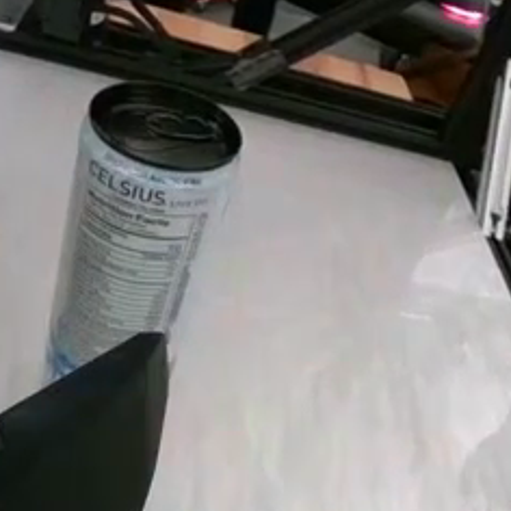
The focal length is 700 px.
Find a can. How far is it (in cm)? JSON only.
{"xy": [161, 137], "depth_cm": 23.6}
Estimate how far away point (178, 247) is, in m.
0.244
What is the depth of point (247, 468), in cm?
32.8
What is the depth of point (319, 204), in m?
0.519
